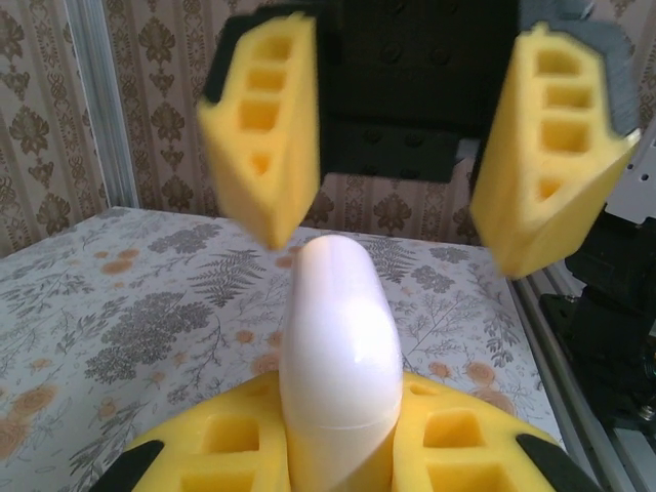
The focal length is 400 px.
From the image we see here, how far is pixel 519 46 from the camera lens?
0.333 feet

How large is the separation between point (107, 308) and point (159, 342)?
10.4 cm

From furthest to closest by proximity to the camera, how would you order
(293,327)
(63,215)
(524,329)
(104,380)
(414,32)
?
(63,215)
(524,329)
(104,380)
(414,32)
(293,327)

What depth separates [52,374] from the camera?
1.199ft

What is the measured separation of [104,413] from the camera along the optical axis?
12.89 inches

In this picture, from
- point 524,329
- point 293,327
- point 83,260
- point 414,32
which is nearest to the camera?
point 293,327

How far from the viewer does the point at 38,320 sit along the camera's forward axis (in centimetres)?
43.9

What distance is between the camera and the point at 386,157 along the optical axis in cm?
15.7

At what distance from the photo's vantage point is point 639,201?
1.094 ft

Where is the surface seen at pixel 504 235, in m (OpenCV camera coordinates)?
(0.040, -0.003, 0.091)

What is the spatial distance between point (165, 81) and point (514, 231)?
2.497 ft

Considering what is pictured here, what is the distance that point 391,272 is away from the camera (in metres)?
0.564

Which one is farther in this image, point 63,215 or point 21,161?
point 63,215

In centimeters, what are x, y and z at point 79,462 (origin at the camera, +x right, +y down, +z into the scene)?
(-18.4, 15.8, 28.8)

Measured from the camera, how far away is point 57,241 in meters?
0.624

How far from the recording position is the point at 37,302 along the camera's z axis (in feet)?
1.542

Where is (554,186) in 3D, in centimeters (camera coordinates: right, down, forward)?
(4.7, -1.3, 8.4)

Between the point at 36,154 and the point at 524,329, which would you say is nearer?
the point at 524,329

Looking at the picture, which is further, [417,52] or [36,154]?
[36,154]

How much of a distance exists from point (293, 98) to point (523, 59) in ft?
0.191

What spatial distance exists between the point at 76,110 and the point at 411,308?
660mm

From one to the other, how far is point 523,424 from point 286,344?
0.041m

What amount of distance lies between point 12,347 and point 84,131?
0.459 m
